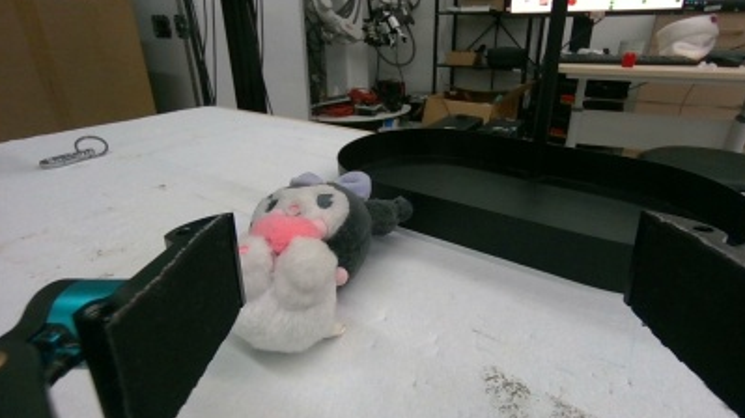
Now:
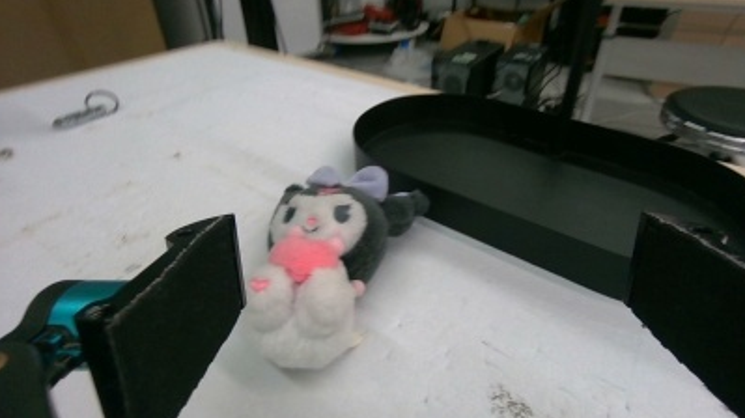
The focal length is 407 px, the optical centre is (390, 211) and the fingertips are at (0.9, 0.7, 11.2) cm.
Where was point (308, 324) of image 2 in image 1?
[287, 290]
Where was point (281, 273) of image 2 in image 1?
[260, 241]
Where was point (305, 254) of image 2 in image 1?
[285, 225]
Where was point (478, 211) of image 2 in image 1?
[462, 214]
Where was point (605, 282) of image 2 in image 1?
[600, 274]
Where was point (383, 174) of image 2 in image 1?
[366, 178]
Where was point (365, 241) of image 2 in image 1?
[348, 226]
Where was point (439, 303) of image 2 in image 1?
[426, 298]
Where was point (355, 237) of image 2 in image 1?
[338, 222]
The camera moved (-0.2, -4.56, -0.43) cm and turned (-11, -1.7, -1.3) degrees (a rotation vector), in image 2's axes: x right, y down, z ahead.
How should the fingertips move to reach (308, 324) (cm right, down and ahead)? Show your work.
In image 1: (287, 290)
Lens distortion: small
Corrected for the turn = (287, 290) rotated by (11, 1.7, 1.3) degrees = (301, 208)
Disparity in y = 208 - 324 = -116 px
Pixels from centre = 208 - 211 = -3 px
Depth = (focal length * move down - pixels from centre * move ahead) / disparity = (407 * (-4.56) - (-3) * (-0.43)) / (-116) = (-1855.92 - 1.29) / (-116) = -1857.21 / (-116) = 16.0 cm
Right of the camera = (x - centre x) * depth / focal length = (308 - 390) * 16.0 / 407 = -3.2 cm
Down from the camera = (y - centre y) * depth / focal length = (324 - 211) * 16.0 / 407 = 4.4 cm
From the fingertips = (right, down, depth) - fingertips = (-3.2, 4.4, 16.0) - (0.9, 0.7, 11.2) = (-4.1, 3.7, 4.8) cm
Between the fingers? no
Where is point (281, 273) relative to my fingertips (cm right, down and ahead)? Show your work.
In image 1: (260, 241)
Lens distortion: small
Corrected for the turn = (260, 241) rotated by (11, 1.7, 1.3) degrees = (273, 160)
Disparity in y = 160 - 273 = -113 px
Pixels from centre = 160 - 211 = -51 px
Depth = (focal length * move down - pixels from centre * move ahead) / disparity = (407 * (-4.56) - (-51) * (-0.43)) / (-113) = (-1855.92 - 21.93) / (-113) = -1877.85 / (-113) = 16.6 cm
Right of the camera = (x - centre x) * depth / focal length = (281 - 390) * 16.6 / 407 = -4.4 cm
Down from the camera = (y - centre y) * depth / focal length = (273 - 211) * 16.6 / 407 = 2.5 cm
From the fingertips = (right, down, depth) - fingertips = (-4.4, 2.5, 16.6) - (0.9, 0.7, 11.2) = (-5.3, 1.8, 5.4) cm
Between the fingers? no
